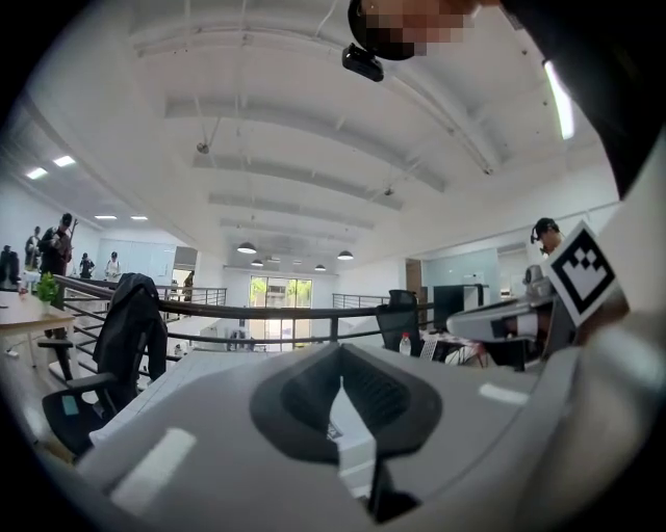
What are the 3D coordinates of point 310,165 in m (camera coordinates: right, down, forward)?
(-0.501, -1.949, 2.761)

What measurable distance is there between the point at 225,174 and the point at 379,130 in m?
3.004

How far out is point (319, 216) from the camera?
424.1 centimetres

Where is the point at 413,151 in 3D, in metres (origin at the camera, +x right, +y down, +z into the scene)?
(1.324, -1.947, 2.174)

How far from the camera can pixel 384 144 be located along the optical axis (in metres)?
2.147

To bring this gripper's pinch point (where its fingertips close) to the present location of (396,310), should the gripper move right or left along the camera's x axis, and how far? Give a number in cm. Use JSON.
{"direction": "right", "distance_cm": 48.3}

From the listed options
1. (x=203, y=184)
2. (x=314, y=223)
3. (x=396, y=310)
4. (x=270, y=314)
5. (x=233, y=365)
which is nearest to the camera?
(x=233, y=365)

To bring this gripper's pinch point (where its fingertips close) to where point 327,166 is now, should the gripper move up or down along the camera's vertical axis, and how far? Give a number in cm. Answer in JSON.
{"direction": "up", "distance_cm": 198.6}

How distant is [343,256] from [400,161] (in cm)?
274.2

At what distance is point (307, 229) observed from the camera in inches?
194.83

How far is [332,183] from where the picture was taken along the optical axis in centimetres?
322.4

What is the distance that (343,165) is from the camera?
2747 millimetres

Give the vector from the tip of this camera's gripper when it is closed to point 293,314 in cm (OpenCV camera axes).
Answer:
(-29.1, 28.2, 89.5)

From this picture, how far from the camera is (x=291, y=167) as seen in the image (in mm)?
2798

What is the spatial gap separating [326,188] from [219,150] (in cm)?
224.6

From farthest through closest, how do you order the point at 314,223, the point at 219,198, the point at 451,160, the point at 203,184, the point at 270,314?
the point at 314,223, the point at 219,198, the point at 203,184, the point at 451,160, the point at 270,314

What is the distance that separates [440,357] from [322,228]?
4483 mm

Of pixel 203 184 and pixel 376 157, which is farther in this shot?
pixel 203 184

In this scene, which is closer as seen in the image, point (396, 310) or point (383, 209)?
point (396, 310)

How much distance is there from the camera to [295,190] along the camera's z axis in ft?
11.020

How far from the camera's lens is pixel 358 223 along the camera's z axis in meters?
4.652

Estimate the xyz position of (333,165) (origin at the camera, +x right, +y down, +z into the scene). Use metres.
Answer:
(-0.051, -1.933, 2.757)

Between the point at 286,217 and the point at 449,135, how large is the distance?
13.281ft

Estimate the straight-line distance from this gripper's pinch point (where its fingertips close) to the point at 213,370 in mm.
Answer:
799

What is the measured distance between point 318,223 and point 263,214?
161.9 cm

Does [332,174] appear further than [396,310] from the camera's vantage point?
Yes

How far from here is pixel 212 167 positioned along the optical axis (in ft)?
7.385
